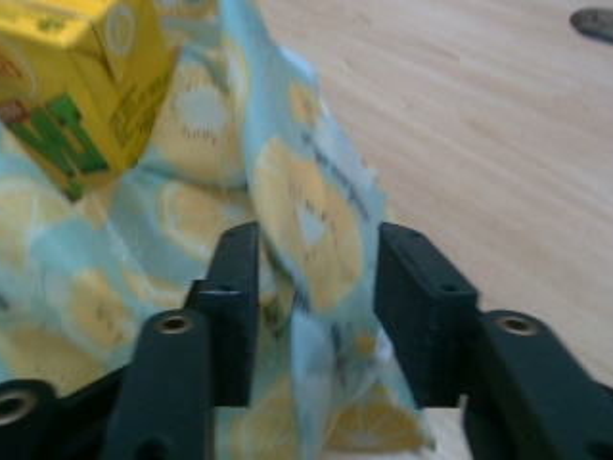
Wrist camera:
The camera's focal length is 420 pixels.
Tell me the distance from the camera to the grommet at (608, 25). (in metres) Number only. 0.310
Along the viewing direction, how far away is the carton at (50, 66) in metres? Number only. 0.124
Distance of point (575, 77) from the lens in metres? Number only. 0.275
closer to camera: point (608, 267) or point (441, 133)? point (608, 267)
